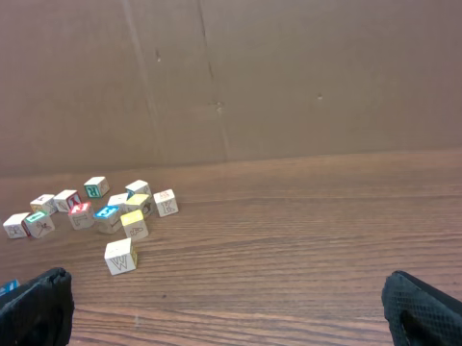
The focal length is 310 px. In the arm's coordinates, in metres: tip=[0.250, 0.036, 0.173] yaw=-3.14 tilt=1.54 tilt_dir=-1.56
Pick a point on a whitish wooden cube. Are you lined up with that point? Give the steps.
Whitish wooden cube: pixel (120, 255)
Going straight down, the gripper lands: below the image
Error right in the image ≈ -0.168 m
Error up in the image ≈ 0.224 m
Image right, in the arm's axes = (cos(yaw), sin(yaw)) = (cos(-3.14), sin(-3.14)) = (-1.000, -0.002)
Image up, in the arm's axes = (-sin(yaw), cos(yaw)) = (0.002, -1.000)
Move = error right * image right + error up * image up = -0.168 * (-1.000, -0.002) + 0.224 * (0.002, -1.000) = (0.168, -0.224) m
Target = tip + move = (0.250, 0.036) + (0.168, -0.224) = (0.418, -0.188) m
Distance to move = sqrt(0.168^2 + (-0.224)^2) = 0.280 m
Lined up (within 0.02 m)? 0.280 >= 0.02, so no
